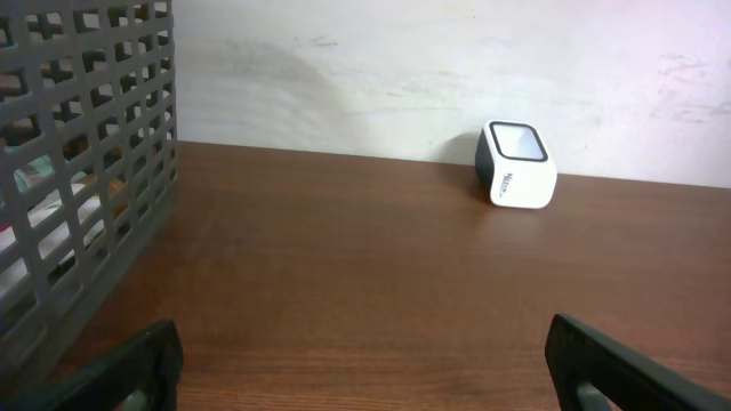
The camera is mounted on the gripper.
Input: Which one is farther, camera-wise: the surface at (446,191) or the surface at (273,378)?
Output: Of the surface at (446,191) and the surface at (273,378), the one sitting further away is the surface at (446,191).
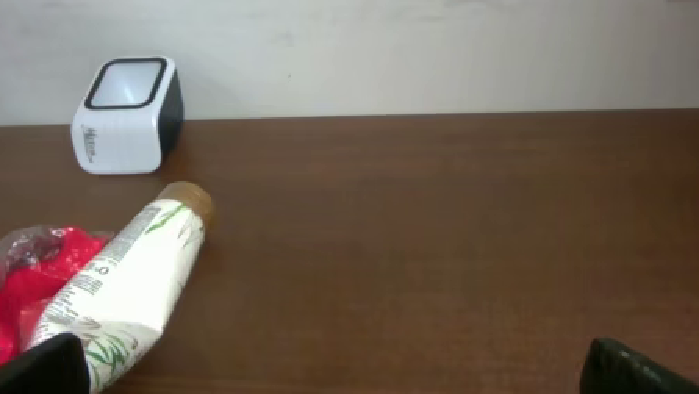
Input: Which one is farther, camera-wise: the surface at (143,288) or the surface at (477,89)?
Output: Of the surface at (143,288) and the surface at (477,89), the one sitting further away is the surface at (477,89).
